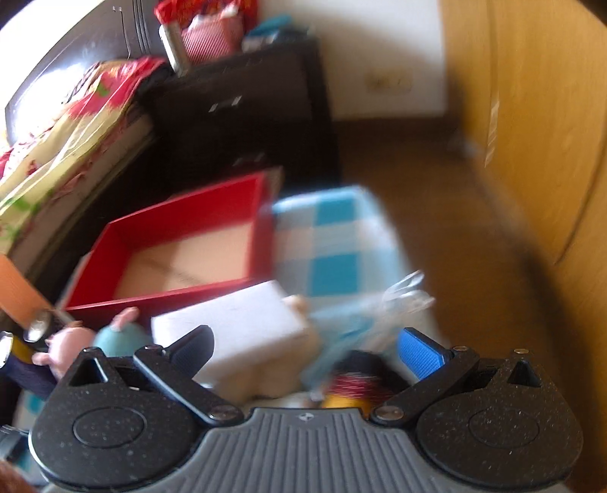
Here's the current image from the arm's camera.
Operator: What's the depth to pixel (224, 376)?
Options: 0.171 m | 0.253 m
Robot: 0.171 m
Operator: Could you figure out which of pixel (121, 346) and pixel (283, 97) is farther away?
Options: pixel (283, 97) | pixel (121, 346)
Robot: pixel (283, 97)
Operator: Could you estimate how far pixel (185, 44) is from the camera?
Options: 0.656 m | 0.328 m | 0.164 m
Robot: 0.656 m
